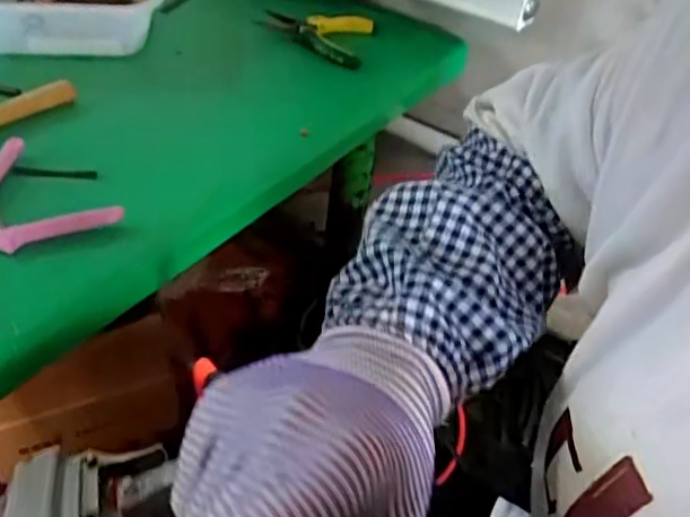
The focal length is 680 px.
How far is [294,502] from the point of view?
0.686ft

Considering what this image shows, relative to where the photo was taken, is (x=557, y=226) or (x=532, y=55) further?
(x=532, y=55)

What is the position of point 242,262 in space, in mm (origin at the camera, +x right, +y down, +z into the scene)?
(-176, 7, 1148)

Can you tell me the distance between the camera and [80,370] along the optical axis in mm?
770

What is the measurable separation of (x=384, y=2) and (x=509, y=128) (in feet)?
1.70

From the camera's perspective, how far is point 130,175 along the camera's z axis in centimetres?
67.7

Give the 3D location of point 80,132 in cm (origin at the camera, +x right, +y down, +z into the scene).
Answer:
(-25.8, -12.3, 64.8)

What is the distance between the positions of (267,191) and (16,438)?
0.45m

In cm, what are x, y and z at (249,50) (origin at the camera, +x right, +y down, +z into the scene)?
(-11.7, -25.2, 81.4)

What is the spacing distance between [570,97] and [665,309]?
136 mm

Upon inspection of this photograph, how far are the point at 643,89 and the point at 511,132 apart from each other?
8.7cm

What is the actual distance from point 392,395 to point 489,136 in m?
0.18

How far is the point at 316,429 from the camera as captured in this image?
9.30 inches

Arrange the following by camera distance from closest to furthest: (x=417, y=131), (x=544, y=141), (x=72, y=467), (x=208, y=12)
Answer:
(x=72, y=467) < (x=544, y=141) < (x=208, y=12) < (x=417, y=131)

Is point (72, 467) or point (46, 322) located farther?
point (46, 322)

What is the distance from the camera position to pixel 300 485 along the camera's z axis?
0.709 ft

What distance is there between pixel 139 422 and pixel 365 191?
44.4cm

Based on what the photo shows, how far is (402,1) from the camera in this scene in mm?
825

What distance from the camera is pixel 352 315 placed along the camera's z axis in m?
0.30

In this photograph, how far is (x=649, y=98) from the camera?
0.30 meters

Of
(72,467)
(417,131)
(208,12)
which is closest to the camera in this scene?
(72,467)

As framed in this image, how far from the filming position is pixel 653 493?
242 millimetres
